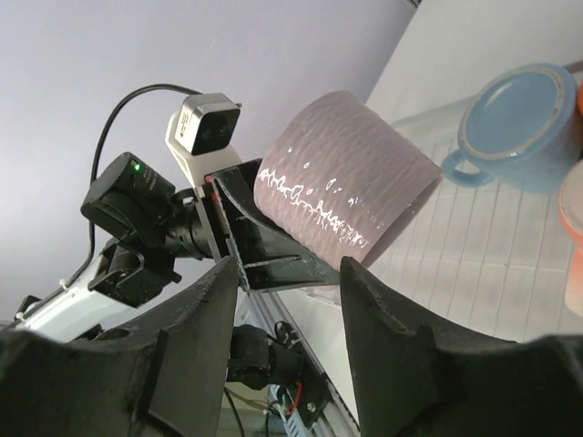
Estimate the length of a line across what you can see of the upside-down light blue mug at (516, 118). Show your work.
Actual span ~ 10.7 cm
Edges: (510, 184), (521, 67)
Span in the image = sqrt((521 - 510)**2 + (184 - 67)**2) = 118 px
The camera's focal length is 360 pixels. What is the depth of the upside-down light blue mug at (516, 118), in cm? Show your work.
Depth = focal length * actual span / span in the image = 360 * 10.7 / 118 = 32.6 cm
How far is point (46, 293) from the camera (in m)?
0.73
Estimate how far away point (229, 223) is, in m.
0.27
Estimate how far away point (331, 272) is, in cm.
25.3
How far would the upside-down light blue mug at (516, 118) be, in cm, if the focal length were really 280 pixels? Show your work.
Depth = focal length * actual span / span in the image = 280 * 10.7 / 118 = 25.4 cm
